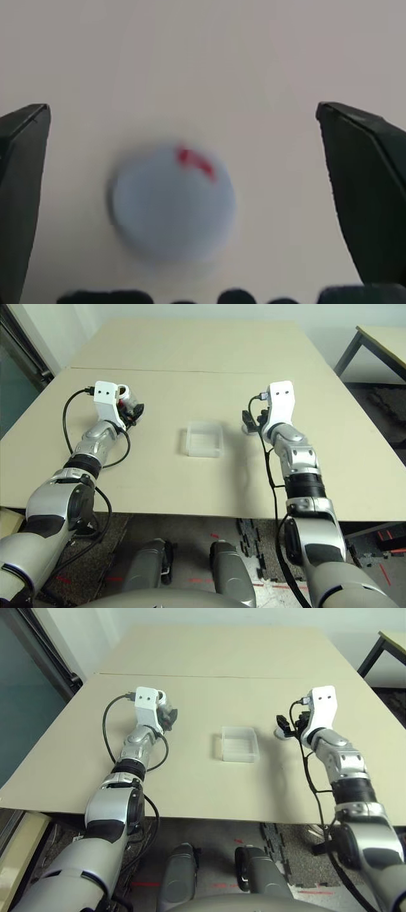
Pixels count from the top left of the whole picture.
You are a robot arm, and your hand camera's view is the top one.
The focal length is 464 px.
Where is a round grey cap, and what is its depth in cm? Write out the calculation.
Location: (172, 201)
Edge pixels: (106, 202), (234, 202)
Apparent span = 234 − 106 = 128 px
Actual span ≈ 5.1 cm
Depth = focal length × actual span / apparent span = 464 × 5.1 / 128 = 18.5 cm
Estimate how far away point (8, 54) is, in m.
0.23
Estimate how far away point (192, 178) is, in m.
0.19
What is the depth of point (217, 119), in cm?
20.7
